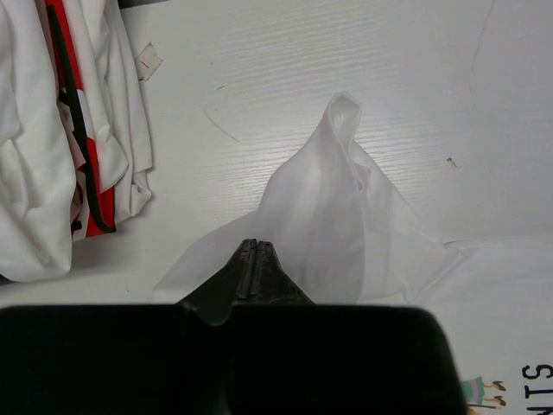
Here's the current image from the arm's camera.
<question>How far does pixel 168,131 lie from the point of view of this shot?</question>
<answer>around 28.8 cm</answer>
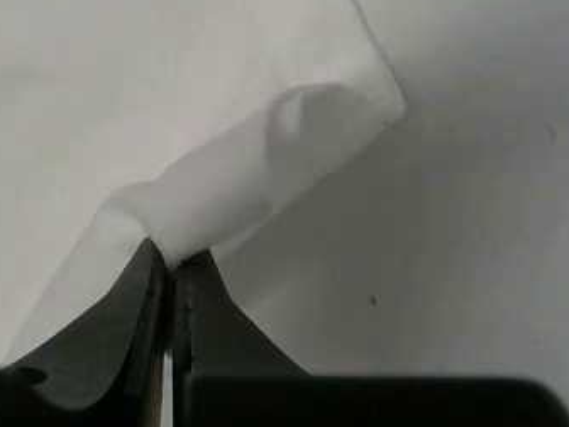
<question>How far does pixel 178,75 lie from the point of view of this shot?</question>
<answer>around 20.0 cm</answer>
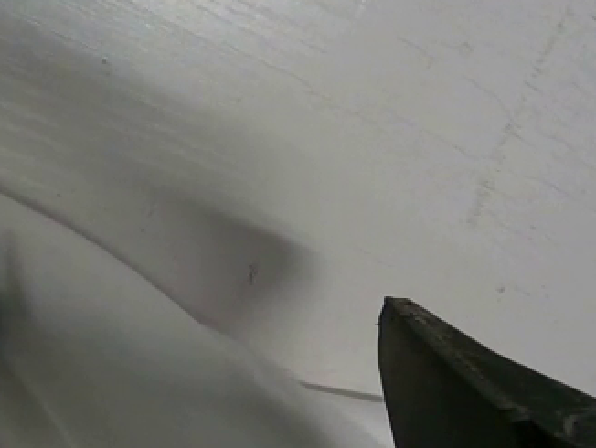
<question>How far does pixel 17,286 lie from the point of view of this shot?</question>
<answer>around 14.0 cm</answer>
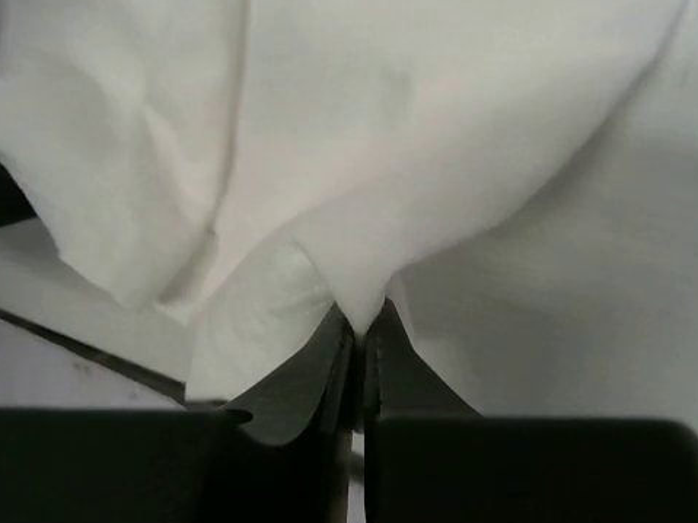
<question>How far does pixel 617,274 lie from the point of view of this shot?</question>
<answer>around 16.3 cm</answer>
